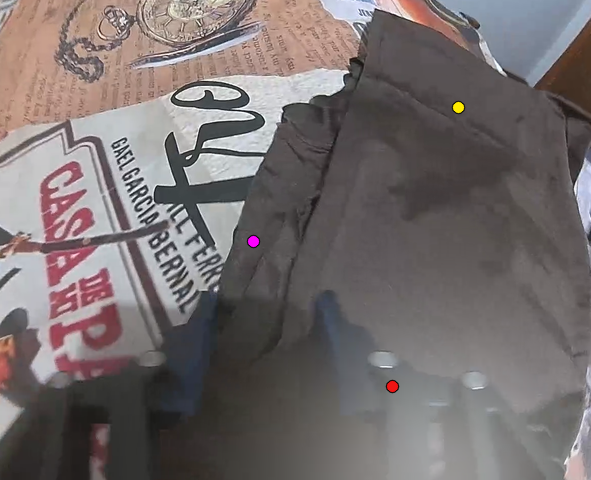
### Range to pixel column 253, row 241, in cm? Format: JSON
{"result_cm": 13.7}

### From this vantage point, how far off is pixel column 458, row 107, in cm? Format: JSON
{"result_cm": 20.6}

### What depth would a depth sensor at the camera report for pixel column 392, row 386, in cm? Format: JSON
{"result_cm": 7.0}

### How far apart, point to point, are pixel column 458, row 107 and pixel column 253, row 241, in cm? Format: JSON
{"result_cm": 19.3}

